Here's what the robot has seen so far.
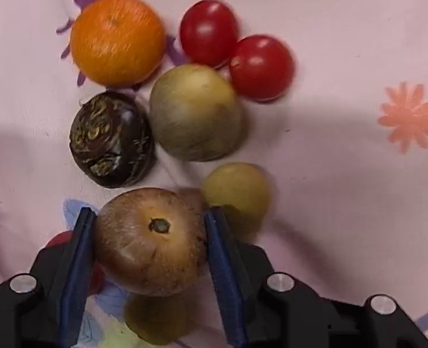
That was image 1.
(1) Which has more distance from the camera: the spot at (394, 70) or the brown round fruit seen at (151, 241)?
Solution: The spot at (394, 70) lies farther out.
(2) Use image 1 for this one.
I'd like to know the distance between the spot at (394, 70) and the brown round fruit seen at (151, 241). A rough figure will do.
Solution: My estimate is 0.14 metres.
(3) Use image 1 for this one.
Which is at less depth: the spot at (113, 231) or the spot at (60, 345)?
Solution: Should be the spot at (60, 345).
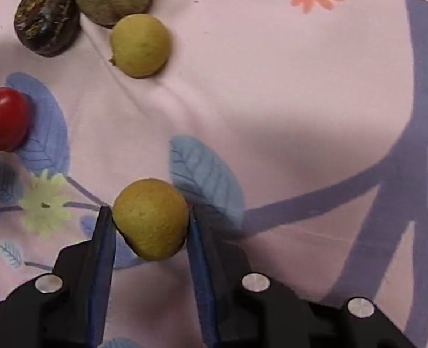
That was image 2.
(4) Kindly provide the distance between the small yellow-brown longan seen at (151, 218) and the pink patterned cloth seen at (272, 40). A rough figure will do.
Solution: ~0.10 metres
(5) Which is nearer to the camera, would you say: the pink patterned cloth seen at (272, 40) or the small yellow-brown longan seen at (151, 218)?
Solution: The small yellow-brown longan is nearer the lens.
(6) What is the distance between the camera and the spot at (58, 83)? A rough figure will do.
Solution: 0.16 metres.
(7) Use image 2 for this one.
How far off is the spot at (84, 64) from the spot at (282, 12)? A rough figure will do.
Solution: My estimate is 0.10 metres.
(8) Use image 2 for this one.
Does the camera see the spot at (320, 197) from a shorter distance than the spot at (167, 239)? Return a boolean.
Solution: False
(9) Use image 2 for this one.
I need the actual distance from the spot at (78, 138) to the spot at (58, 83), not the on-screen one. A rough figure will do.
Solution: The distance is about 0.03 metres.
